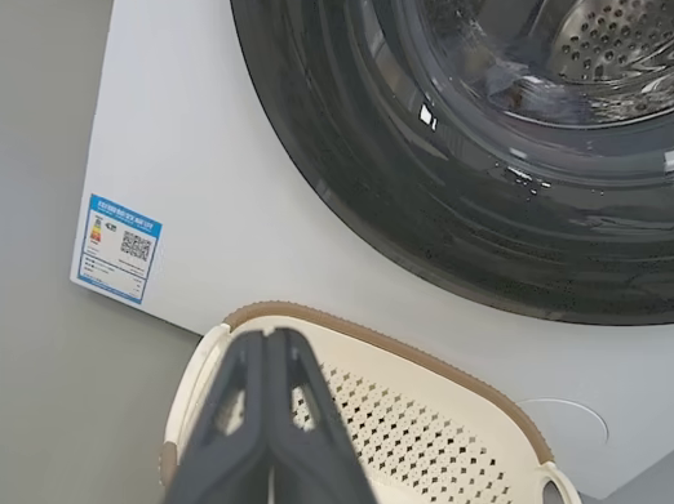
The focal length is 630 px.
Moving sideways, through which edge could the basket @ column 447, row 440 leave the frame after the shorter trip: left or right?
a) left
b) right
b
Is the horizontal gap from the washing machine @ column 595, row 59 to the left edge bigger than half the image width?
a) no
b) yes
b
